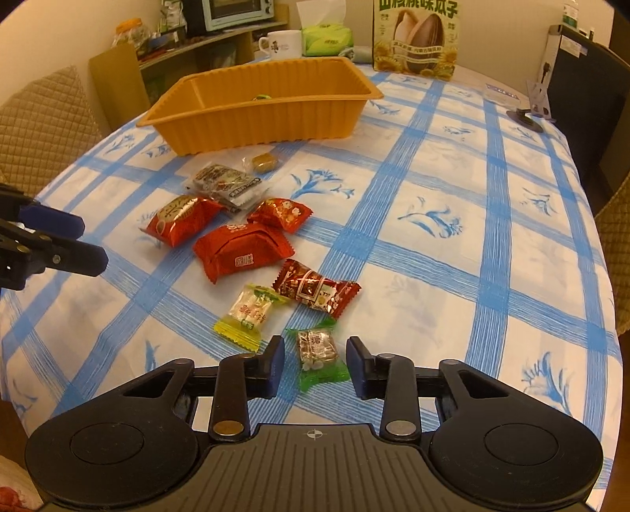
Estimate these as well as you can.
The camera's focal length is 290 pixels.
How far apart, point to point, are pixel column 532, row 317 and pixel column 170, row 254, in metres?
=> 0.294 m
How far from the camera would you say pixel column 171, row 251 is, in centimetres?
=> 22.5 cm
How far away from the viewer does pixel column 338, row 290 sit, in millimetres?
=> 184 mm
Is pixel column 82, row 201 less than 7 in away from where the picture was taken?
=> no
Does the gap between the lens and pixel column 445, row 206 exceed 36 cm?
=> no
